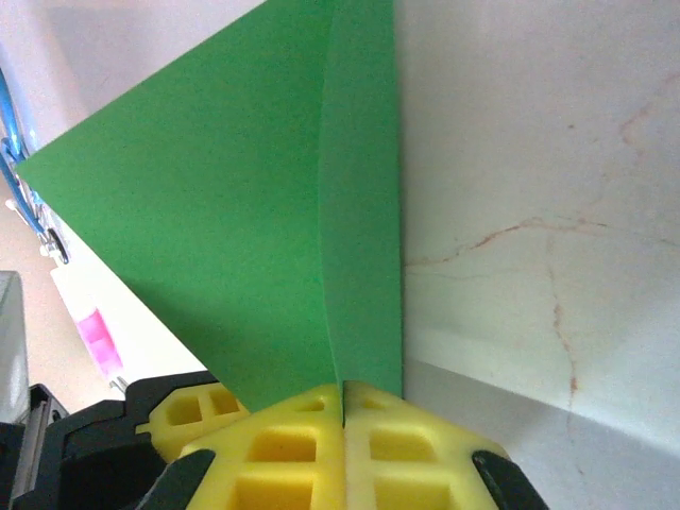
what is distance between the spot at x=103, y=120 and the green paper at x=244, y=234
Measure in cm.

approx. 5.1 cm

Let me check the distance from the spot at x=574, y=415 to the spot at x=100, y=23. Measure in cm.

approx. 22.2 cm

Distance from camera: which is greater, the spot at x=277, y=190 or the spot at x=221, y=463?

the spot at x=277, y=190

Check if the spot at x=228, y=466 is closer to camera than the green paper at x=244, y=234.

yes

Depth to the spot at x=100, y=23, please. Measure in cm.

approx. 17.8 cm

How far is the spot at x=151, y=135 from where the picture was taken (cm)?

approx. 11.0 cm

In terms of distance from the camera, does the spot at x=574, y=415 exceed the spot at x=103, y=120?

no

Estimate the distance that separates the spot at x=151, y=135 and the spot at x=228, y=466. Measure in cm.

approx. 8.7 cm

